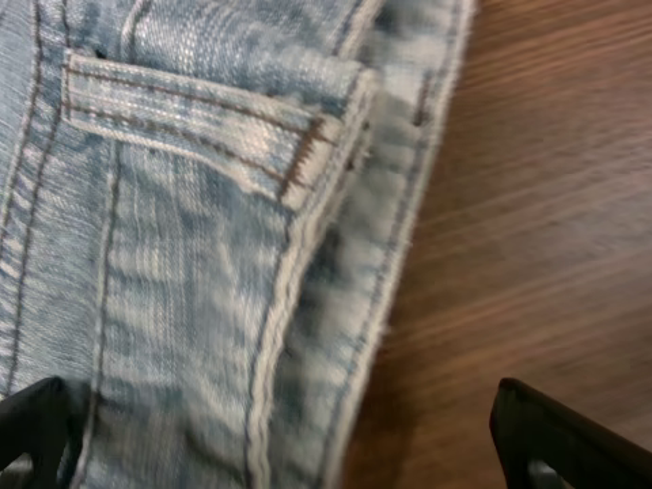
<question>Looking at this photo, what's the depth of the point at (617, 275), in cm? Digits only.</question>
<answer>12.8</answer>
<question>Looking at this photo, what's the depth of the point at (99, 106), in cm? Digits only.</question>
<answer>10.1</answer>
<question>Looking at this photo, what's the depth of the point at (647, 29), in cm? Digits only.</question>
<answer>13.8</answer>
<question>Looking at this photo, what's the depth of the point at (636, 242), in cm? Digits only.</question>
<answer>13.0</answer>
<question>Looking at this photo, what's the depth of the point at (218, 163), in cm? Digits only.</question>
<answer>9.9</answer>
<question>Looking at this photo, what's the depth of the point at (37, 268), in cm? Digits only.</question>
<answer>10.4</answer>
